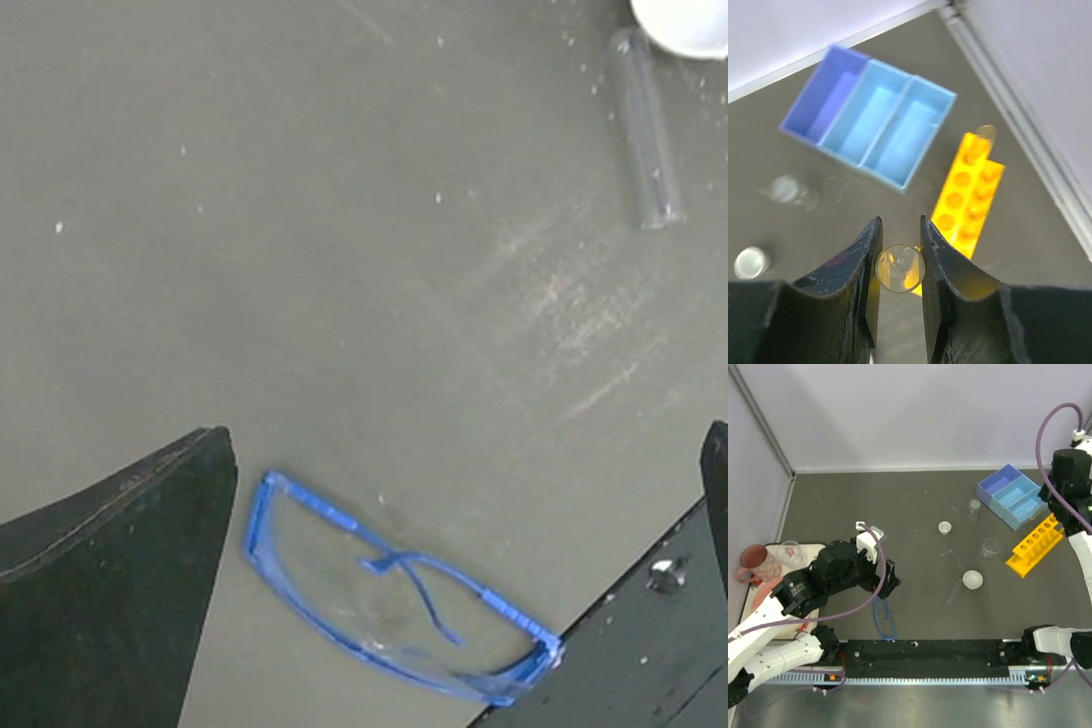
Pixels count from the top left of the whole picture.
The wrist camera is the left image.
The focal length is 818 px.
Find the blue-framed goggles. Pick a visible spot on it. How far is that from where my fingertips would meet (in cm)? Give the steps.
Where the fingertips would meet: at (464, 448), depth ≈ 14.9 cm
Blue-framed goggles: at (396, 593), depth ≈ 36.2 cm
Forward = object depth - fingertip depth = 36.2 - 14.9 = 21.3 cm
Right of the fingertips ≈ -2.8 cm
Down from the fingertips ≈ 9.2 cm
Total distance = √(forward² + right² + down²) = √(21.3² + (-2.8)² + 9.2²) = 23.4 cm
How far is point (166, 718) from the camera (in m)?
0.118
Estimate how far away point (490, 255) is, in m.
0.388
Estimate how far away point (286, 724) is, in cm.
34.8
